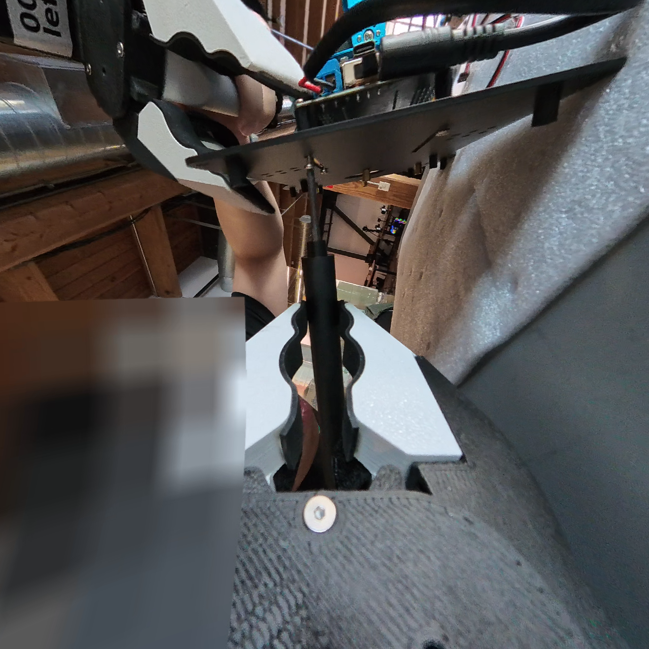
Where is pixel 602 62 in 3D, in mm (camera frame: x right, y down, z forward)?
(72, -68, 71)

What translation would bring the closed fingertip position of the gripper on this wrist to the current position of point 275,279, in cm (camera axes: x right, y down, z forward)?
(-8.2, -6.4, 31.2)

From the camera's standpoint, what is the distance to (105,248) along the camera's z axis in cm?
254.3

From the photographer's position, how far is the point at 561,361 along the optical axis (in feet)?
0.23

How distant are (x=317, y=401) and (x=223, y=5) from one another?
17.1 cm

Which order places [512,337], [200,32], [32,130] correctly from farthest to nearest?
[32,130] > [200,32] > [512,337]

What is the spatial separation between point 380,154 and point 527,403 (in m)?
0.14

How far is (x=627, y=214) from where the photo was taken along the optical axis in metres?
0.06

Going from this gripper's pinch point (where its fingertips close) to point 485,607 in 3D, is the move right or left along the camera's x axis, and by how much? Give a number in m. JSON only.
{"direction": "right", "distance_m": 0.025}

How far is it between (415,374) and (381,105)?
0.368ft

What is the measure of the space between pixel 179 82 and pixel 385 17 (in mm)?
144

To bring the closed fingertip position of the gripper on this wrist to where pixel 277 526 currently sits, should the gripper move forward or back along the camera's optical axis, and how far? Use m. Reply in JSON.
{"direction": "back", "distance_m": 0.105}

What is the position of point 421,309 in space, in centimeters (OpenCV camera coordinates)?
(7.2, -1.1, 20.3)

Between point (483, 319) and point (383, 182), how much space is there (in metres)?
3.47

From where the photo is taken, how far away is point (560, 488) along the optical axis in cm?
6.0

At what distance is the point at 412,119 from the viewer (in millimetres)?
90

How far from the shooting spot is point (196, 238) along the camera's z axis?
383.1 cm

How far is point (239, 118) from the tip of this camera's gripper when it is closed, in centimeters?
14.8

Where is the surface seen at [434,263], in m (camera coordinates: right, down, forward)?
(0.079, -0.044, 0.196)

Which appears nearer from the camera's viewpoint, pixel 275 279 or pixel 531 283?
pixel 531 283

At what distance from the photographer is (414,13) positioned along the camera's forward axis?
0.07 meters

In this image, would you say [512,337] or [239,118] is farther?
[239,118]

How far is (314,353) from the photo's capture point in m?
0.14

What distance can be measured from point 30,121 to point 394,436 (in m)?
2.08

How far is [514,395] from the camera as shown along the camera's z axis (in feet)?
0.27

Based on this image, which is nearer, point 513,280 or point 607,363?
point 607,363

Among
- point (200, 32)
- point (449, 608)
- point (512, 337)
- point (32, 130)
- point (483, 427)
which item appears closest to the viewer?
point (449, 608)
